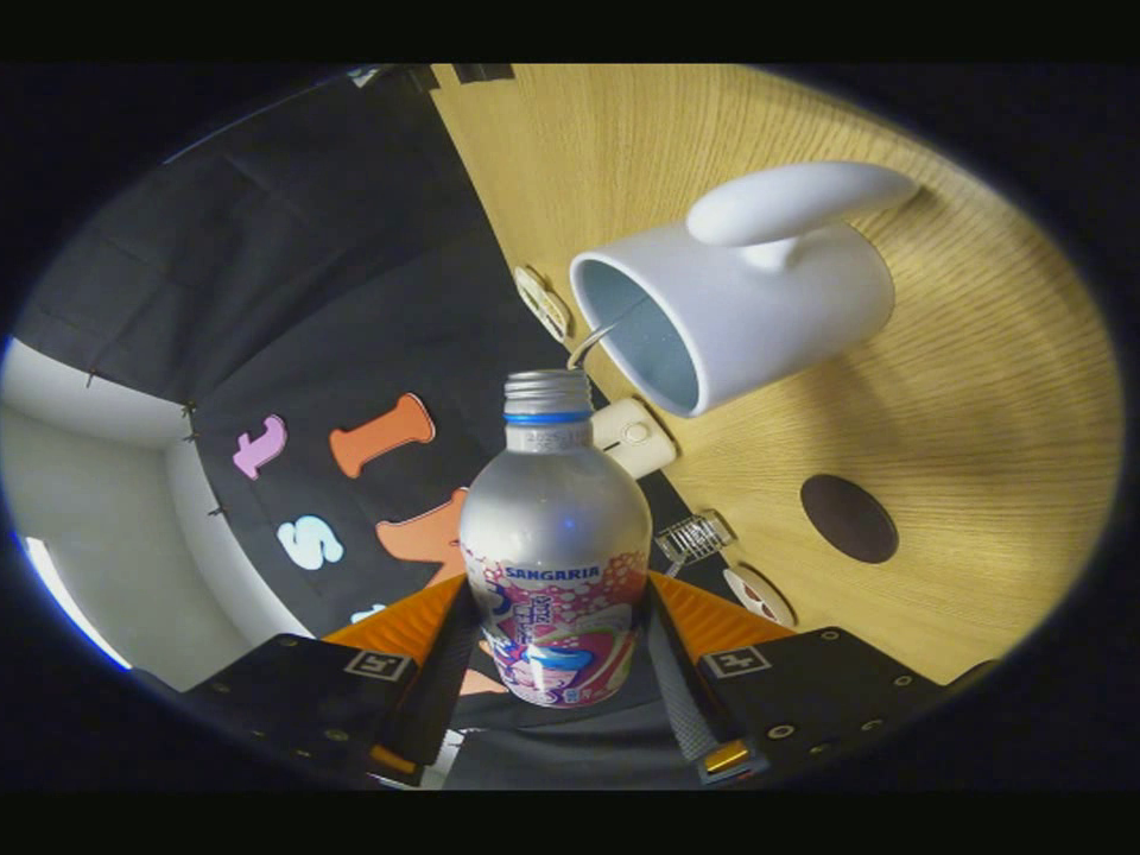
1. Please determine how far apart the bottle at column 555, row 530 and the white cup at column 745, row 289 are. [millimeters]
approximately 92 mm
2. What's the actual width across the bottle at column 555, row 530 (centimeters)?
approximately 5.7 cm
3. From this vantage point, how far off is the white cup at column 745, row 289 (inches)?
approximately 3.5 in
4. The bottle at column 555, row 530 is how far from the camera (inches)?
approximately 4.0 in
